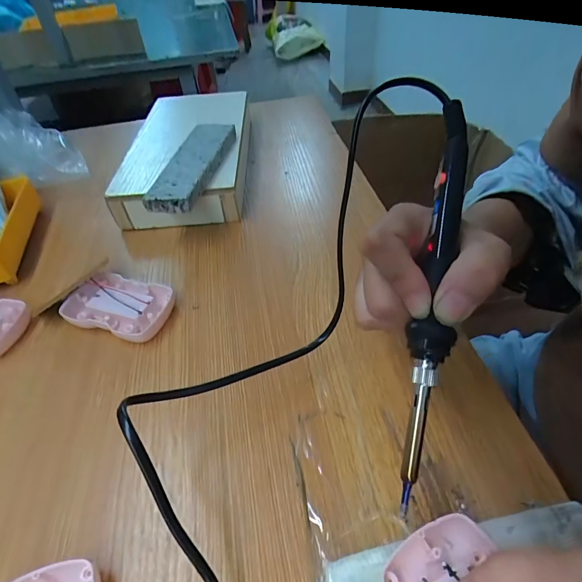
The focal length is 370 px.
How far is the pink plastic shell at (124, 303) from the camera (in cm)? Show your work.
Edge pixels: (69, 295), (167, 319)
True size ≈ 8.6 cm
Size in pixels = √((167 − 69)² + (319 − 295)²) = 101 px
Depth = focal length × true size ÷ size in pixels = 370 × 8.6 ÷ 101 = 31.5 cm
